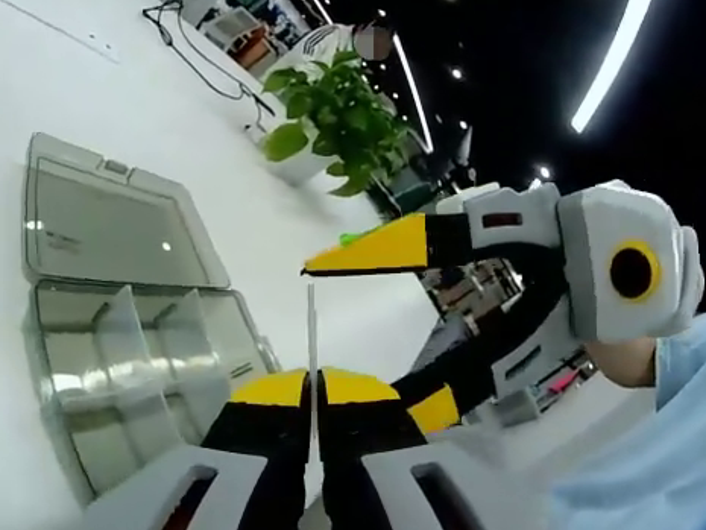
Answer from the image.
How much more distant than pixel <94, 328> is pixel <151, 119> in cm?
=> Approx. 16.8cm.
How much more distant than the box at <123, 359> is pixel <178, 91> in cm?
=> Approx. 28.4cm.
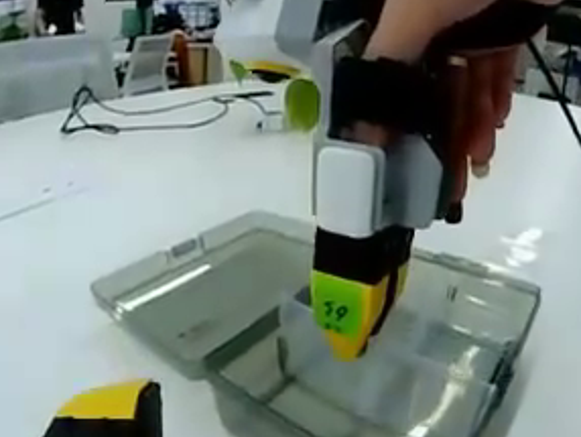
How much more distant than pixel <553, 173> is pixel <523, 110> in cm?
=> Approx. 61.2cm.
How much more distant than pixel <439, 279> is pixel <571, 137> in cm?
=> Approx. 60.1cm.
